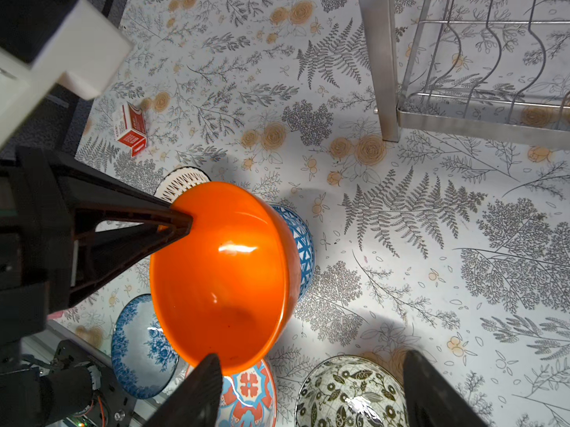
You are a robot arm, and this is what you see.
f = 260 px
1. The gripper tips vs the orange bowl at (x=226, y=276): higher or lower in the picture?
lower
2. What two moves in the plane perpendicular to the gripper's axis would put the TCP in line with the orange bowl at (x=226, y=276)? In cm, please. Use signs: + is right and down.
[-6.5, 4.1]
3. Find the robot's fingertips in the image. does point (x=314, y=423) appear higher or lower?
lower
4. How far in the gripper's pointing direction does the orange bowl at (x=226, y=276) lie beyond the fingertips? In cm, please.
9.9
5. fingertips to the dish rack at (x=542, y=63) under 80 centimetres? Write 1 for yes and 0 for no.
1
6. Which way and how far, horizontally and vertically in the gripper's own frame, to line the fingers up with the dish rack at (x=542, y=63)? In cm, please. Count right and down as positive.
[25.6, -10.1]
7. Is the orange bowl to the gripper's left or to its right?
left
